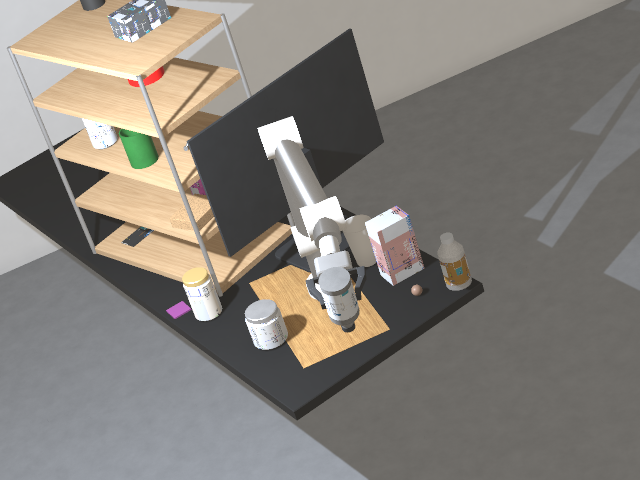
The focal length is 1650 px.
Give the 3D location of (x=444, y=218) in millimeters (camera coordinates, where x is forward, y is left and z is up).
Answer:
(5797, -437, 76)

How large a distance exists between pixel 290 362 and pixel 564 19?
10.582 ft

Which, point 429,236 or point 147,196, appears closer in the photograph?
point 147,196

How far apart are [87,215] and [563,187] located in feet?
6.087

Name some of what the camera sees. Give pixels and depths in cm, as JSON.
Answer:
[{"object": "box", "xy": [138, 18], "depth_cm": 397.5}, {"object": "monitor", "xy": [324, 129], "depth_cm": 413.7}]

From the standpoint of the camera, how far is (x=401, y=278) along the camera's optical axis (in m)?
4.014

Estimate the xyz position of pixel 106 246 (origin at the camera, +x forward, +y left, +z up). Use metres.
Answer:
(4.487, 0.580, -0.018)

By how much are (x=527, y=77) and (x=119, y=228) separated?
2413mm

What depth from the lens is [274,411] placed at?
16.962ft

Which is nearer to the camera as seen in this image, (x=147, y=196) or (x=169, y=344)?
(x=147, y=196)

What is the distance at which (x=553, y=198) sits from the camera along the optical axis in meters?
5.719

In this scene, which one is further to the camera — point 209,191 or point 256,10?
point 256,10

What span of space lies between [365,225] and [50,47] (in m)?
0.897

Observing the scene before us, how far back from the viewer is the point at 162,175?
13.352 feet

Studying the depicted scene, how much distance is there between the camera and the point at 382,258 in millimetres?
3983

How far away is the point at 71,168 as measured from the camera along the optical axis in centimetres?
493.9

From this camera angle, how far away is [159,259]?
4.362m

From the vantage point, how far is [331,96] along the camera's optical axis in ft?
13.528
